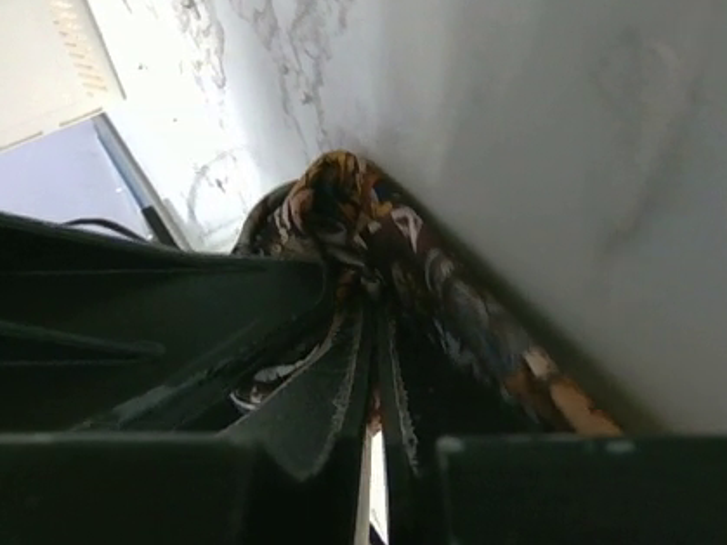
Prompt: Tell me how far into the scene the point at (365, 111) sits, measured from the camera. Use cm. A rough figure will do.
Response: 12 cm

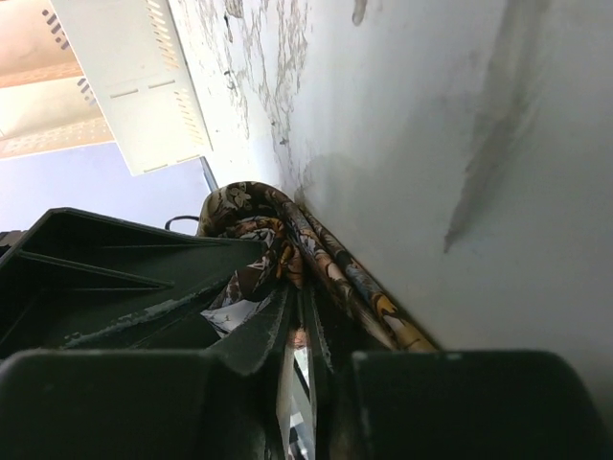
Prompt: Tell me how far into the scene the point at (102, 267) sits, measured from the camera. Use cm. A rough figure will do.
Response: 13 cm

